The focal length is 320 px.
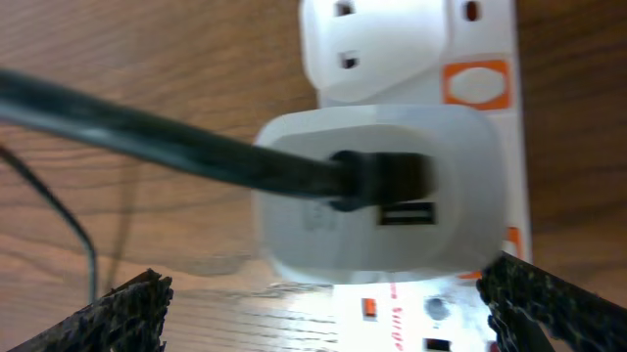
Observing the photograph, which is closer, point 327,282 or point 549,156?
point 327,282

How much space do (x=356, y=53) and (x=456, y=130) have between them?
49 millimetres

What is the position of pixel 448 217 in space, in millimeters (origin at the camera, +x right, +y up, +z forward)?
(32, -10, 73)

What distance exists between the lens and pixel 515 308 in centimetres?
7.6

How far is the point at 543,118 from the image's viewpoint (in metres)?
0.114

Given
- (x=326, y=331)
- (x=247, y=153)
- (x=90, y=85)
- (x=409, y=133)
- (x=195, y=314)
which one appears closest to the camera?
(x=247, y=153)

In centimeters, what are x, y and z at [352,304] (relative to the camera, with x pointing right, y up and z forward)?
(1.5, -4.8, 11.7)

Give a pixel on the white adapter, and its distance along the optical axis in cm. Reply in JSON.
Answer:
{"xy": [465, 196], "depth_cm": 7.2}

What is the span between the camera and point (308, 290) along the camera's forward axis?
0.150 metres

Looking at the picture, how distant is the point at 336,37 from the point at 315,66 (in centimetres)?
1.2

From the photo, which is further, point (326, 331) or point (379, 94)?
point (326, 331)

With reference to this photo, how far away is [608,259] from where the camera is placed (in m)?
0.110

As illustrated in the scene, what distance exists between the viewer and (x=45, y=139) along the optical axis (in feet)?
0.690

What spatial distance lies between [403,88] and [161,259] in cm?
15.8

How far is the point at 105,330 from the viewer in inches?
2.64

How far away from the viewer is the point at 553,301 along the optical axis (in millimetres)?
66

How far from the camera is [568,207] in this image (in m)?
0.113
